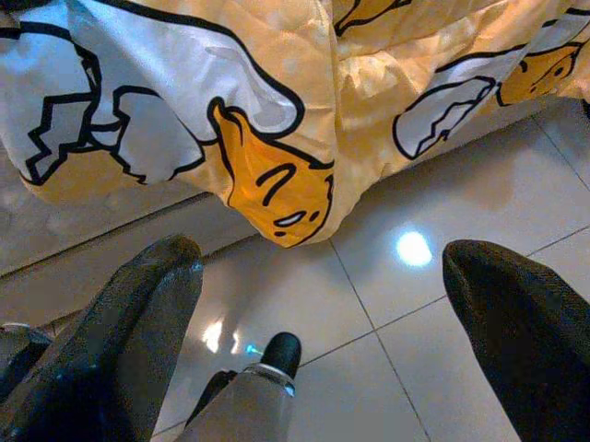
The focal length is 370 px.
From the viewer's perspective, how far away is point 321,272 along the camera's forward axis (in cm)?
69.6

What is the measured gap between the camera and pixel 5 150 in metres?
0.26

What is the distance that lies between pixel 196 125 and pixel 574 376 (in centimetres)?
27.4

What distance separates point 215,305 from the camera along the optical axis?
67.6 centimetres

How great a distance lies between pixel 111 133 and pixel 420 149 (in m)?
0.37

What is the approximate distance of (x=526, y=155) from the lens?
0.81 m

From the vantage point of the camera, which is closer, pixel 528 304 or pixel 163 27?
pixel 528 304

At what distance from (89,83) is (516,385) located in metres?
0.28

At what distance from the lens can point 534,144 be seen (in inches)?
32.10

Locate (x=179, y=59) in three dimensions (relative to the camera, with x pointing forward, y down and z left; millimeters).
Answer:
(248, -106, 77)

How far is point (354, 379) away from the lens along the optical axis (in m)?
0.65

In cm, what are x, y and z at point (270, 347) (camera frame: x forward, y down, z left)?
(65.3, 22.5, 4.3)

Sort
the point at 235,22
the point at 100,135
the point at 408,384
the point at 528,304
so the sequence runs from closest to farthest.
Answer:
the point at 528,304 < the point at 235,22 < the point at 100,135 < the point at 408,384

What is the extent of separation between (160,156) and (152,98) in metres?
0.06

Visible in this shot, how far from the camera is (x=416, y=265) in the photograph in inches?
27.87

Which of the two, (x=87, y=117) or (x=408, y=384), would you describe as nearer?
(x=87, y=117)

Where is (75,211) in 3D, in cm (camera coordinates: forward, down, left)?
(36.9, -0.8, 21.8)

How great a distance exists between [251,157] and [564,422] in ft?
0.83

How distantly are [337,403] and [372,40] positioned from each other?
1.850 feet

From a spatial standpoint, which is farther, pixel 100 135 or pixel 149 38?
pixel 100 135

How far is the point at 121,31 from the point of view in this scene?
9.05 inches

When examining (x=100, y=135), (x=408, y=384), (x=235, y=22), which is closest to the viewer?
(x=235, y=22)

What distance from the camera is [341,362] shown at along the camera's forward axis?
655 mm
